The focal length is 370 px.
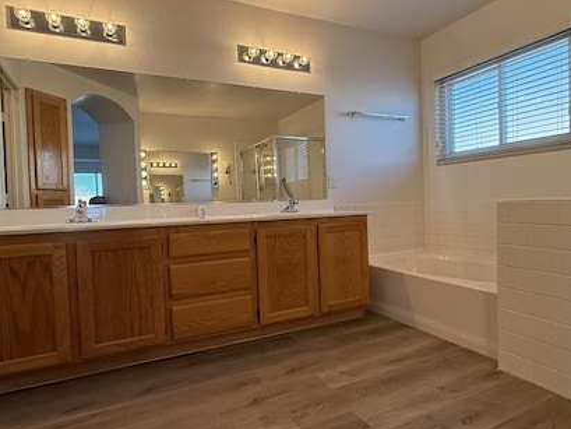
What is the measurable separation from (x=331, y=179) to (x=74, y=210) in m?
1.94

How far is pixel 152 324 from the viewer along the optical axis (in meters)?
2.04

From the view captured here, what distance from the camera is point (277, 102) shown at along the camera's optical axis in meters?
2.97

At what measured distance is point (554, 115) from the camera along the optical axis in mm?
2595

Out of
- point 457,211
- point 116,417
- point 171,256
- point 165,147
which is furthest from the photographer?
point 457,211

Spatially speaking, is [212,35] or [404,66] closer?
[212,35]

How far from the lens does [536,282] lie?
169 cm

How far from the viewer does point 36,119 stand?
2252mm

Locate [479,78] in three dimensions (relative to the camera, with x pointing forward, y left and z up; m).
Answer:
(3.11, -1.66, 1.16)

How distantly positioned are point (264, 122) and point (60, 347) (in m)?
2.00

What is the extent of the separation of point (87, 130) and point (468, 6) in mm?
3026

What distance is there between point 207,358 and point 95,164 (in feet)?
4.60

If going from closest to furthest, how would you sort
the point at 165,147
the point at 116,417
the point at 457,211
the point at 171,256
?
the point at 116,417, the point at 171,256, the point at 165,147, the point at 457,211

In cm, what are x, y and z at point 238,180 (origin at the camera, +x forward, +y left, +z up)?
(281, 36, 26)

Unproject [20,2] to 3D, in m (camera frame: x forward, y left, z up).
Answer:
(2.21, 1.59, 1.27)

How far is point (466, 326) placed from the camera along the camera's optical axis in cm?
219

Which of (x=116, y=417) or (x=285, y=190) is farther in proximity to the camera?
(x=285, y=190)

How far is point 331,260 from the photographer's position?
2569mm

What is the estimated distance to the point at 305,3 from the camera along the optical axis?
9.25 feet

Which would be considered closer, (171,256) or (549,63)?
(171,256)

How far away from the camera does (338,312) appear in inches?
107

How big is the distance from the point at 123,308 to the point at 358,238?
160 centimetres

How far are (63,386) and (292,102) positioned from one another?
8.01ft
